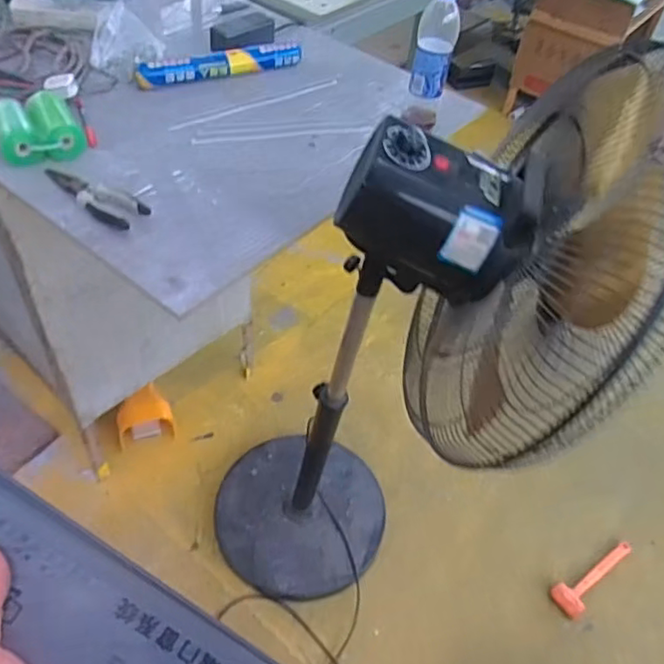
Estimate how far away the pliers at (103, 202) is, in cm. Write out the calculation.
Edge pixels: (44, 172), (150, 214)
Actual size parallel to the image plane: about 15.9 cm
Apparent size = sqrt((150 - 44)^2 + (214 - 172)^2) = 114 px
Focal length: about 620 px
Depth = focal length * actual size / apparent size = 620 * 15.9 / 114 = 86.5 cm
